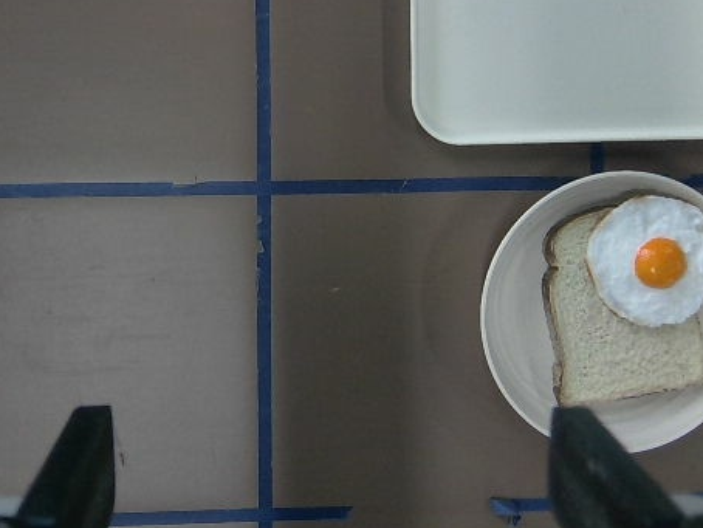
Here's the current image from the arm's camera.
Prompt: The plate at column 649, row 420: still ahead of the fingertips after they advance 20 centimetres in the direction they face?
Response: Yes

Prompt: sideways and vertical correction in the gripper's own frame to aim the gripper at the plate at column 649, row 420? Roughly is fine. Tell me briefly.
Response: You'd move 25 centimetres right and 16 centimetres down.

